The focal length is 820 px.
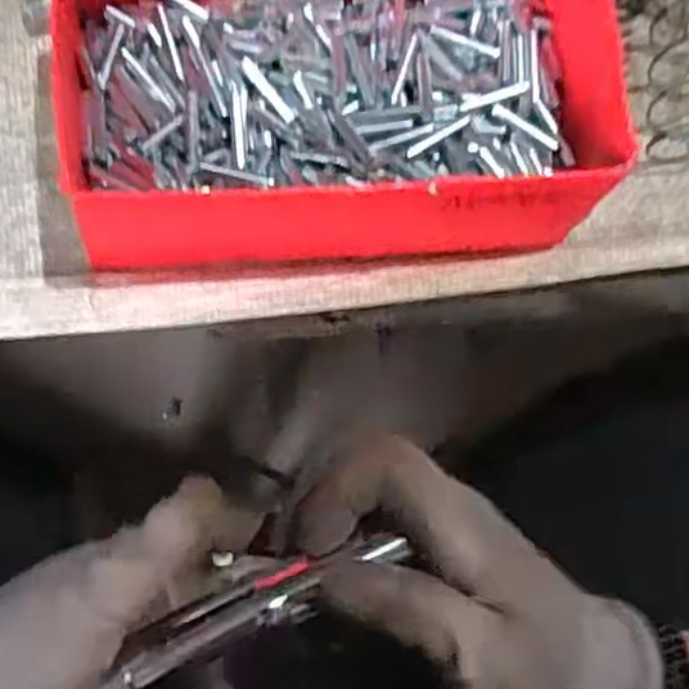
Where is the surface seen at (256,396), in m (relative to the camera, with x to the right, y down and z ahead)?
(-0.098, 0.058, 0.892)

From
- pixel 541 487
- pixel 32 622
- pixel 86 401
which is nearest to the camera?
pixel 32 622

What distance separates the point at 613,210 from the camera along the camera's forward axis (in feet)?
1.18

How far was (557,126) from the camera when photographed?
0.33m

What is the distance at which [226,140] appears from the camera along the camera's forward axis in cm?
31.3

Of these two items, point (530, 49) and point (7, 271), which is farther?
point (530, 49)

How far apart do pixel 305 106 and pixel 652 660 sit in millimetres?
235

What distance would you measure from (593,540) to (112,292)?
0.34 metres

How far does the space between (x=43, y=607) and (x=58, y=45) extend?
0.19m

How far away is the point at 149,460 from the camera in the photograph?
86.2 centimetres

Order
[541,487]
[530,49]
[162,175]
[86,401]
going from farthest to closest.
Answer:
1. [86,401]
2. [541,487]
3. [530,49]
4. [162,175]

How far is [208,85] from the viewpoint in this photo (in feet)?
1.04

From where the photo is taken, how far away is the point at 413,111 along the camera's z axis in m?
0.33

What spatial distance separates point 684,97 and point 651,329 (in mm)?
159

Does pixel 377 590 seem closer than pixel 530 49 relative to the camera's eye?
Yes

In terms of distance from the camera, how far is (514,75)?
340mm

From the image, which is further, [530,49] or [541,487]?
[541,487]

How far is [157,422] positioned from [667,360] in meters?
0.53

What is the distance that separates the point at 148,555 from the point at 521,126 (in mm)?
209

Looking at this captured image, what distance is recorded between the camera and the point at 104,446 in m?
0.82

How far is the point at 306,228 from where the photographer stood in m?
0.32

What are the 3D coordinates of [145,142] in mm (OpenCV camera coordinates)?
(-73, -73, 303)

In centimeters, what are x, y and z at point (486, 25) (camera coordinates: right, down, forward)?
(5.2, -12.0, 34.3)
